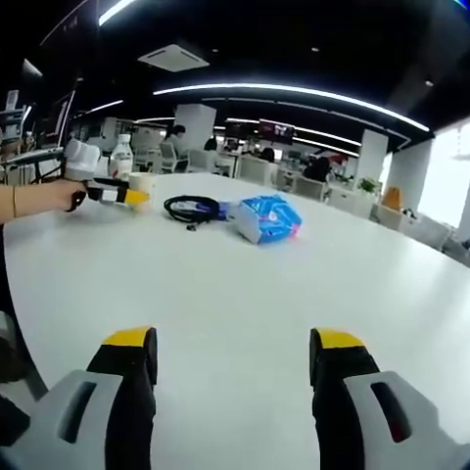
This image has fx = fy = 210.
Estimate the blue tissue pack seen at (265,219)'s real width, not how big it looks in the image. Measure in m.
0.098 metres.
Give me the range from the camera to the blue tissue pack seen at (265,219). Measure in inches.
15.9 inches.
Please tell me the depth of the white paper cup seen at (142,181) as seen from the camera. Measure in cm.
42.0 centimetres.
